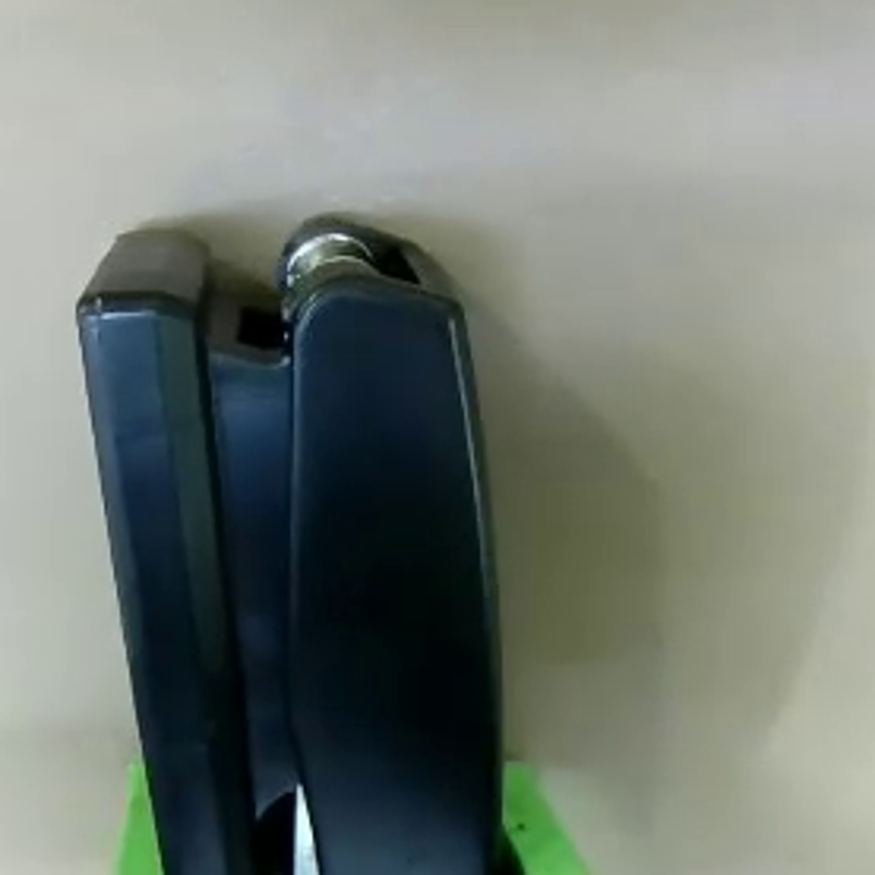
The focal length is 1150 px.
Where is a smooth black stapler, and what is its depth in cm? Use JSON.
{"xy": [339, 557], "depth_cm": 10.3}
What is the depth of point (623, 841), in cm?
14.8
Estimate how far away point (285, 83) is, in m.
0.113
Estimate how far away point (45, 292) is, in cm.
12.7
